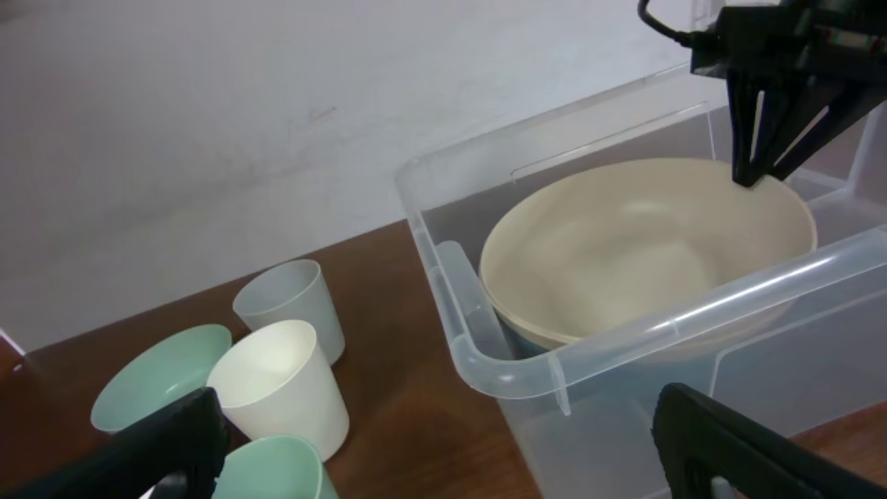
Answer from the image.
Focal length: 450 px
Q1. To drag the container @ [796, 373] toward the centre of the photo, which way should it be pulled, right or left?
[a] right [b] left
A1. b

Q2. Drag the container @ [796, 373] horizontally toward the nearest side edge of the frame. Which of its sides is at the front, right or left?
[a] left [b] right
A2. b

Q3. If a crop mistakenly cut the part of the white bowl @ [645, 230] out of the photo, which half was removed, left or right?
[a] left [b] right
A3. b

